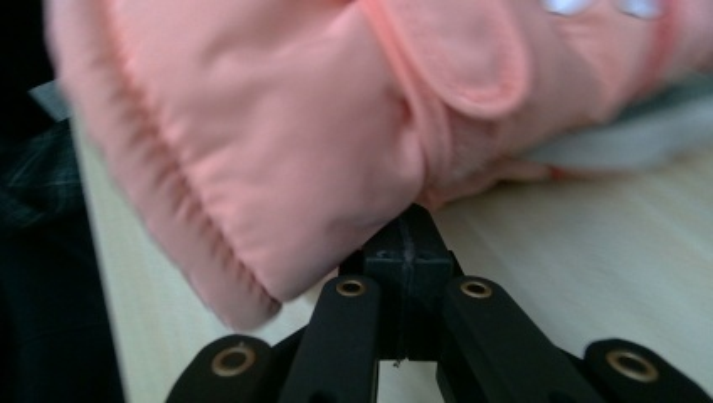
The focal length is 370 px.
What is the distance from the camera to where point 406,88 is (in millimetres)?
76

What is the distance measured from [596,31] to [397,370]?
11.7 centimetres

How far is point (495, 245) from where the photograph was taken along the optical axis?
0.12 m

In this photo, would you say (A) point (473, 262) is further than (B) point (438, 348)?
Yes

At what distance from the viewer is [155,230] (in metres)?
0.08

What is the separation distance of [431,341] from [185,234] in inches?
2.31

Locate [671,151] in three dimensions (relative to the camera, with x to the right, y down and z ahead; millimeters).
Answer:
(107, -17, 123)

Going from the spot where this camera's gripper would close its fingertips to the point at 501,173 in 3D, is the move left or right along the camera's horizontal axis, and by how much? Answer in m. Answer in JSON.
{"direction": "right", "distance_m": 0.042}

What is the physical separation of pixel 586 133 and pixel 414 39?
76 millimetres

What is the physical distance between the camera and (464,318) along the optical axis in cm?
6.2

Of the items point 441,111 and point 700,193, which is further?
point 700,193

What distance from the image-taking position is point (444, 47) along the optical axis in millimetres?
75

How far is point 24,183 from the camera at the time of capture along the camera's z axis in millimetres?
291

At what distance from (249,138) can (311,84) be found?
0.056 ft

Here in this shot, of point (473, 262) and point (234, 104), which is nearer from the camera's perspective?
point (234, 104)

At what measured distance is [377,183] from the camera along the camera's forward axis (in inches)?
3.17

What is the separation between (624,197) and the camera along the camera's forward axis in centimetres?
12.1

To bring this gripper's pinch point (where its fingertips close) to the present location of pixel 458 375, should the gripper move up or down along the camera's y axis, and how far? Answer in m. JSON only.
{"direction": "down", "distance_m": 0.025}

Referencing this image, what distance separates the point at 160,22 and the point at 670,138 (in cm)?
15.6

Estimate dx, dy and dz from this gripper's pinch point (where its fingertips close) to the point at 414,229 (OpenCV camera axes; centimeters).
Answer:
(0.5, 0.0, -2.4)

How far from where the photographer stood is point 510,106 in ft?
0.26

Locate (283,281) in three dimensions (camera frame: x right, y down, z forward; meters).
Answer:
(-0.016, 0.018, 0.082)

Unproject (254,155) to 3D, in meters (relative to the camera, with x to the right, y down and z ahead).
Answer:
(-0.021, -0.010, 0.077)

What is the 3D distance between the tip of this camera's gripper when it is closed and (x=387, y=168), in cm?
3.4

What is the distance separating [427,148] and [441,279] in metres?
0.03
